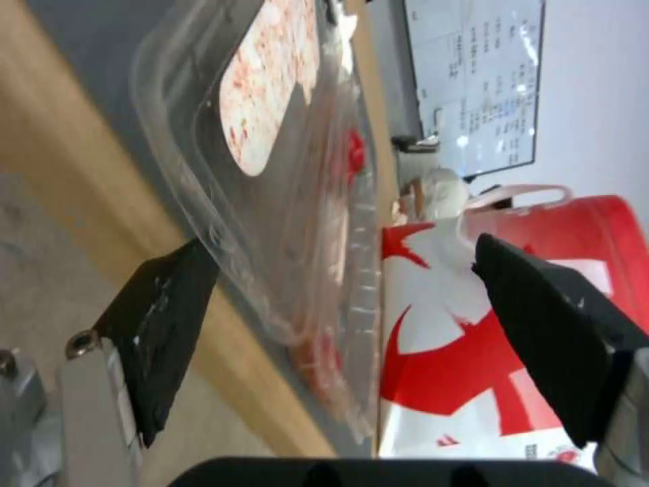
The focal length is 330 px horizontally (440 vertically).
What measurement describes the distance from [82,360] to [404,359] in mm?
349

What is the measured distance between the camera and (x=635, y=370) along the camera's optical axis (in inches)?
2.68

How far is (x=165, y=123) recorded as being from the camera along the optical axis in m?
0.119

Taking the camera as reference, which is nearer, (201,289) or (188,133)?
(201,289)

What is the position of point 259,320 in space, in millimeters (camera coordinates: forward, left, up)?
(165, 33, -29)

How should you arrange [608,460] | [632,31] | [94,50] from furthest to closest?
1. [632,31]
2. [94,50]
3. [608,460]

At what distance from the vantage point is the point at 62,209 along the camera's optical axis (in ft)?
0.328

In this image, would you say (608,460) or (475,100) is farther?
(475,100)

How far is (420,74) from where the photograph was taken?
283.8 cm

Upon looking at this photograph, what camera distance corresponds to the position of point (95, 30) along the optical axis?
94 mm

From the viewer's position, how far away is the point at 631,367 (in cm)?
6.9

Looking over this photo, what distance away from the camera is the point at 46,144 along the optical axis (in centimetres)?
8.6

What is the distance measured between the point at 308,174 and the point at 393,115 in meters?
3.295

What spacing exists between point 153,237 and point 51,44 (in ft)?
0.163

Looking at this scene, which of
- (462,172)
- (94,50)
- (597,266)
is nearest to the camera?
(94,50)

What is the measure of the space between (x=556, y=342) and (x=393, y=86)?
3.335 m

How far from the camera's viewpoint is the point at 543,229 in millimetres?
354

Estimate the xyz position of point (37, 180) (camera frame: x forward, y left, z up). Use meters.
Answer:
(0.093, 0.083, 0.014)

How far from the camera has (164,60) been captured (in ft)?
0.396

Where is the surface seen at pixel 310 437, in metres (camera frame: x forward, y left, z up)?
(0.208, 0.009, -0.092)

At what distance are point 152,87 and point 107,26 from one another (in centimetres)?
1.9

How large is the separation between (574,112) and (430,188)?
1.606 metres
